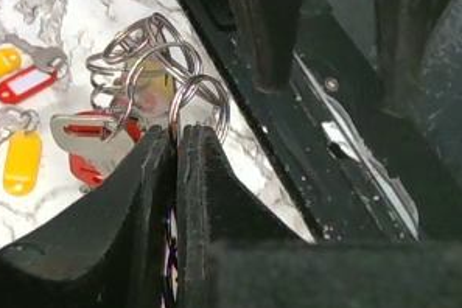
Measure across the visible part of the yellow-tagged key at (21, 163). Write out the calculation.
Real span ≈ 4.6 cm
Opposite edges: (16, 195), (28, 131)
Span in pixels = √((28 − 16)² + (195 − 131)²) = 65 px
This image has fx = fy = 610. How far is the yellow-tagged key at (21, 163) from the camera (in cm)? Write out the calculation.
Depth = focal length × real span / span in pixels = 610 × 4.6 / 65 = 43.2 cm
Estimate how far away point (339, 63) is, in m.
0.526
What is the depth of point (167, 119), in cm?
16.1
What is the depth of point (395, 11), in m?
0.179
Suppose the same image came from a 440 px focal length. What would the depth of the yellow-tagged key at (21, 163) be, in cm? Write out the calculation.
Depth = focal length × real span / span in pixels = 440 × 4.6 / 65 = 31.1 cm
